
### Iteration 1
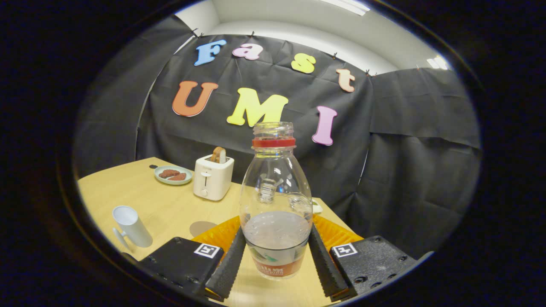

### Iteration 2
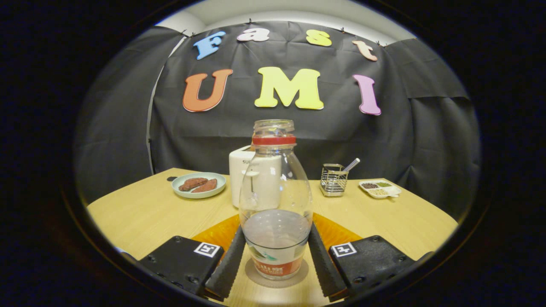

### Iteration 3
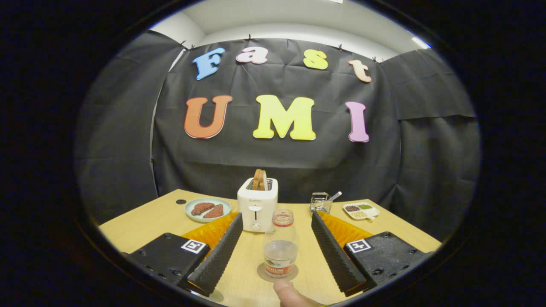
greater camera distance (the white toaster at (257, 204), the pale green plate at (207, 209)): pale green plate
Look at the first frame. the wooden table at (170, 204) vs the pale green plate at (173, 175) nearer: wooden table
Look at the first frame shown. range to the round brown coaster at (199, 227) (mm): 315
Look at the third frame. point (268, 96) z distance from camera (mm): 766
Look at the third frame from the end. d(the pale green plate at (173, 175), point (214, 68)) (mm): 924
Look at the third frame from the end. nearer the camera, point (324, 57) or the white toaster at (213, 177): white toaster at (213, 177)
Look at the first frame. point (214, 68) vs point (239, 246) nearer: point (239, 246)
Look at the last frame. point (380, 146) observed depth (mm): 764
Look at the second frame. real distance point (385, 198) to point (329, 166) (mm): 258
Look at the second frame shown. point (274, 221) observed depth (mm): 86
